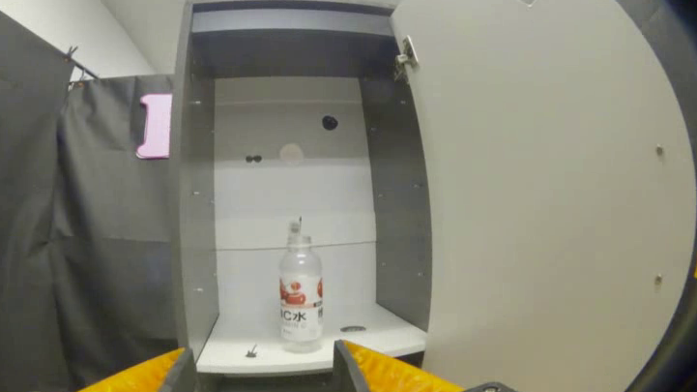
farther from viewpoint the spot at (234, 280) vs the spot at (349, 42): The spot at (234, 280).
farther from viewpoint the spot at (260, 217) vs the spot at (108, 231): The spot at (108, 231).
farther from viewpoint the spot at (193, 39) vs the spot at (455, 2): The spot at (193, 39).
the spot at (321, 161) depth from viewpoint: 72.0 centimetres.
